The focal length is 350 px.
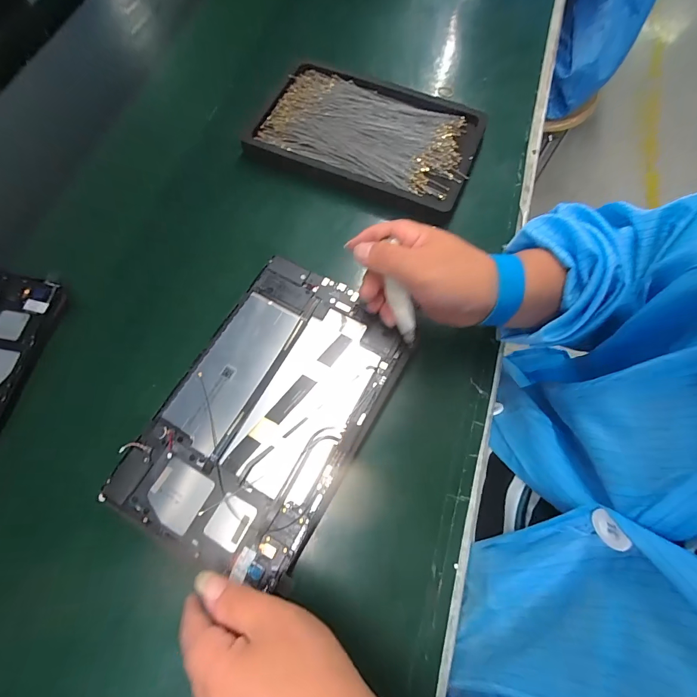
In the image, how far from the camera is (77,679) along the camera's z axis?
0.810 ft

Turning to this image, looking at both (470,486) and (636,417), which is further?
(470,486)

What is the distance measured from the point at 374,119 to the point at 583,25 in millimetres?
611

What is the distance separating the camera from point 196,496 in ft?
0.868

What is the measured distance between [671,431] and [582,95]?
0.911 meters

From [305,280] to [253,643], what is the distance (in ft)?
0.852

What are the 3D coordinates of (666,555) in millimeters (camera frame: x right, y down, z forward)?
(137, 89, 152)

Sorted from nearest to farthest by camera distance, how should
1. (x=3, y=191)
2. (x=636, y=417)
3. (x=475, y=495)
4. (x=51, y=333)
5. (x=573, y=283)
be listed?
(x=636, y=417)
(x=573, y=283)
(x=475, y=495)
(x=51, y=333)
(x=3, y=191)

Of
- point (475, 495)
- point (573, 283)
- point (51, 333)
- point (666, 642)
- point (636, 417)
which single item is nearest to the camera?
point (666, 642)

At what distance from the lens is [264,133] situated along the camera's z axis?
0.404m

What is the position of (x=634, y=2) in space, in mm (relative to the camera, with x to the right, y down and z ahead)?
(519, -627, 642)

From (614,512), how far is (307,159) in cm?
39.6

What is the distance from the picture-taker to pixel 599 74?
0.738 meters

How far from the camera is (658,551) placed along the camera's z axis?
0.510ft

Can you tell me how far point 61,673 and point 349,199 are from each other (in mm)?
462

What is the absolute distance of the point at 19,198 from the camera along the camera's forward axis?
2.075 ft

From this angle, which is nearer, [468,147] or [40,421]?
[40,421]

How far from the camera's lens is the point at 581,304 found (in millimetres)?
245

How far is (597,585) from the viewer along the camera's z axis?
0.182 metres

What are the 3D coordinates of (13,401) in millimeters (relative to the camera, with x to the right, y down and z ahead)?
(-295, 47, 312)

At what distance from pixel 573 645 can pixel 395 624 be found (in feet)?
0.425

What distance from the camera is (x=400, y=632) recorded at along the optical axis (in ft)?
0.851

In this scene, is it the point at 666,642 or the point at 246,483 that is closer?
the point at 666,642
